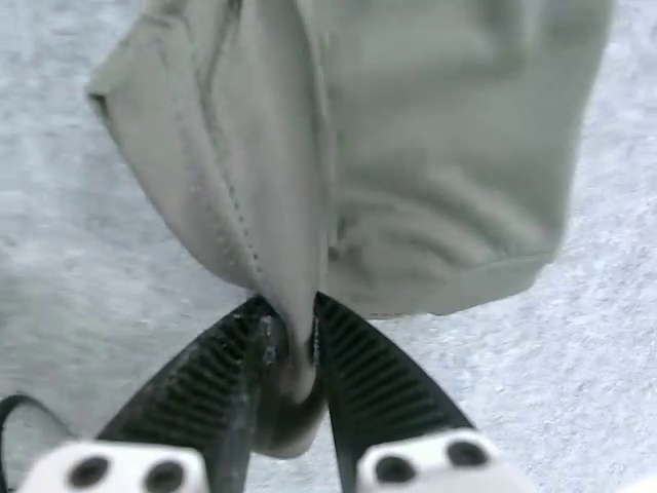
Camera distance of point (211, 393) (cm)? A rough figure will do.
9 centimeters

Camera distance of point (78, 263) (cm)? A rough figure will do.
16 centimeters

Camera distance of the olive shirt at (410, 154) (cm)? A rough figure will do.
18 centimeters

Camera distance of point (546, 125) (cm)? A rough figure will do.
20 centimeters

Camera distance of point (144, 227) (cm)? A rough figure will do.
16 centimeters

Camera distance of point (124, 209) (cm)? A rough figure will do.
16 centimeters

